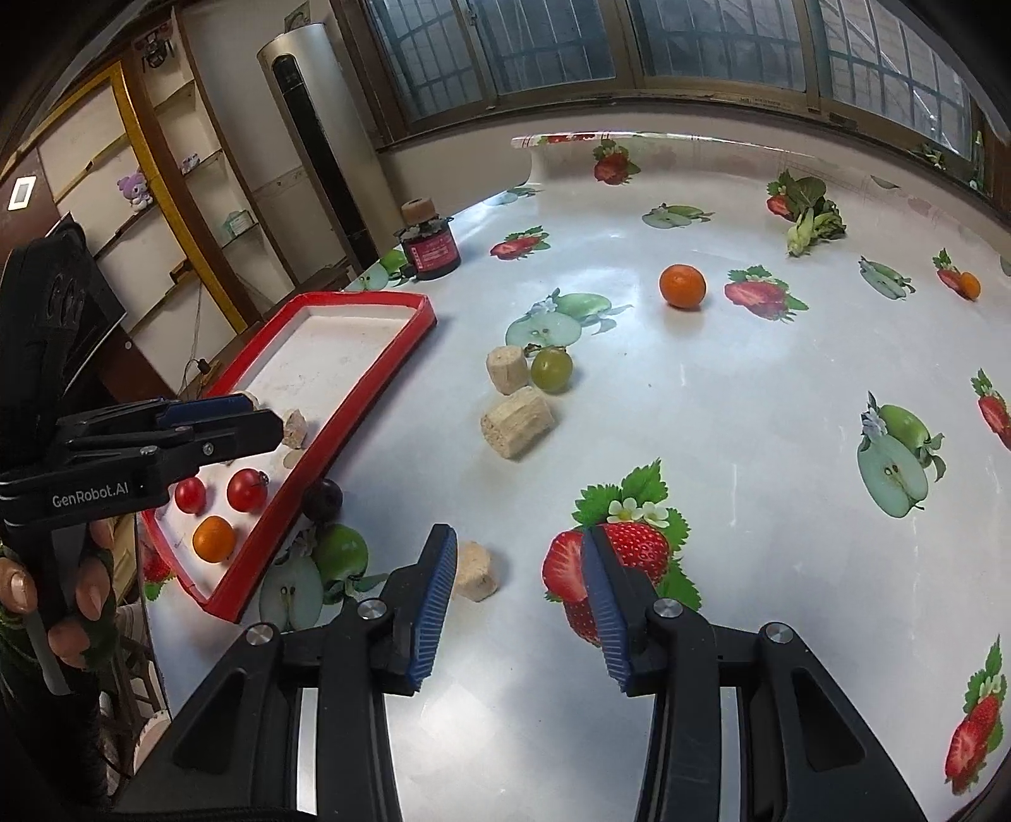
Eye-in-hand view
Which one's nearer, the small beige block at (521, 418) or the dark jar? the small beige block
Planning a pinch grasp on the grape at (553, 363): how wide is it, in cm? 2.6 centimeters
gripper aperture needed for the small beige block at (521, 418), in cm? 4.0 centimeters
